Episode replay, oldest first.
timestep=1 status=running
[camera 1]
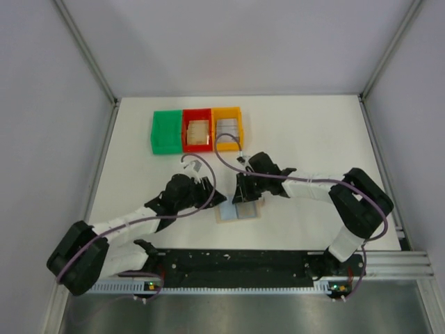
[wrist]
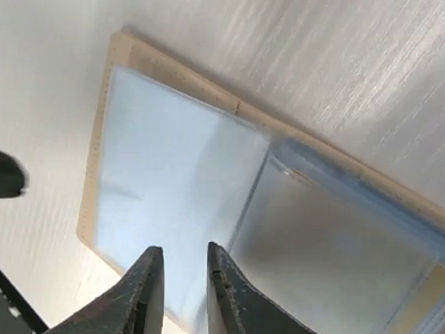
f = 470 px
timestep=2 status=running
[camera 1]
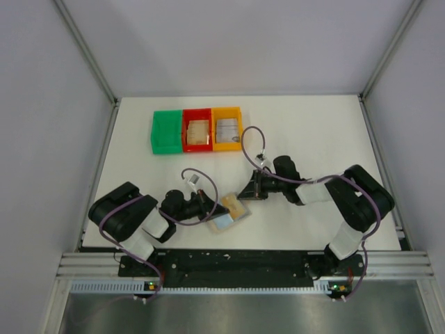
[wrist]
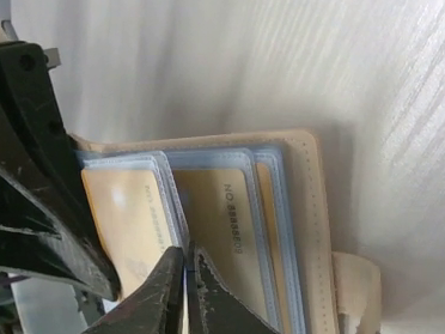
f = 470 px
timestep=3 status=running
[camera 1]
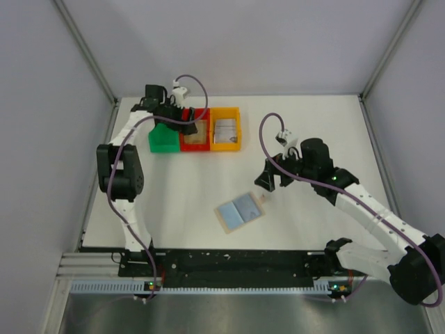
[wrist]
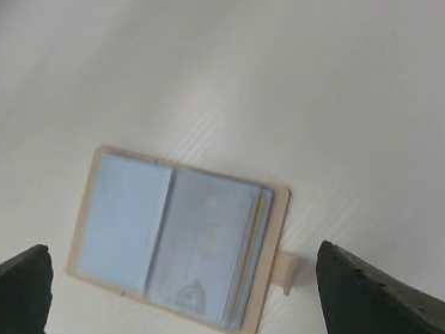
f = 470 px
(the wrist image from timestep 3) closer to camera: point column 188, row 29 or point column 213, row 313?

point column 213, row 313

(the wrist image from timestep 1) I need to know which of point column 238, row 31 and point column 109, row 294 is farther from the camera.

point column 238, row 31

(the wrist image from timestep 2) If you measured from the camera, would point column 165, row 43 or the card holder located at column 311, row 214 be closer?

the card holder located at column 311, row 214

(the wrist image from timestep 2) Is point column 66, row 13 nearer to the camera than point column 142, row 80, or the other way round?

point column 142, row 80

